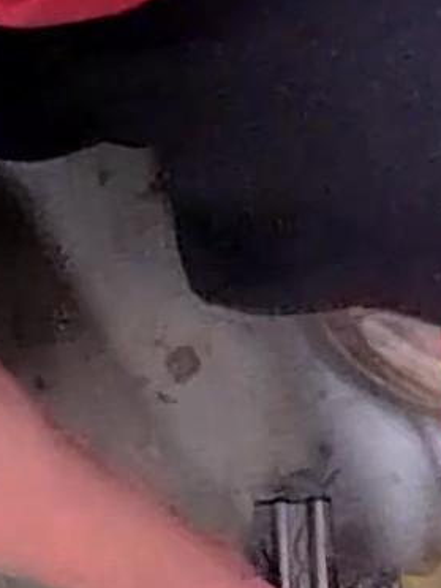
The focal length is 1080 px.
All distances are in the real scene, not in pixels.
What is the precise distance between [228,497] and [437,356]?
0.146m

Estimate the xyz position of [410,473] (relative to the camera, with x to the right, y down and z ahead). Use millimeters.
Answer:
(111, 105, 624)

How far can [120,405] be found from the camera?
65.7 cm

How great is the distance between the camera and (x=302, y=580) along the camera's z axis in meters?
0.560

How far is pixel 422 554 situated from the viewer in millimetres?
595

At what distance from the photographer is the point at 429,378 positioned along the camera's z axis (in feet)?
2.003

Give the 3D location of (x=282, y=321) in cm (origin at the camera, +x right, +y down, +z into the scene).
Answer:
(3.8, 1.8, 67.2)

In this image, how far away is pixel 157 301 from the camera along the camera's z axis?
2.252 feet

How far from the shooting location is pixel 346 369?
0.658 metres

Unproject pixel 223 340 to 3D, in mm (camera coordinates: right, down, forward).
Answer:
(2, 29, 672)

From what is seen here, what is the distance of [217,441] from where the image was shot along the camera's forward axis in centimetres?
64.4

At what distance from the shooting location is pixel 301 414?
649mm

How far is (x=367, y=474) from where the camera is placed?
627 millimetres
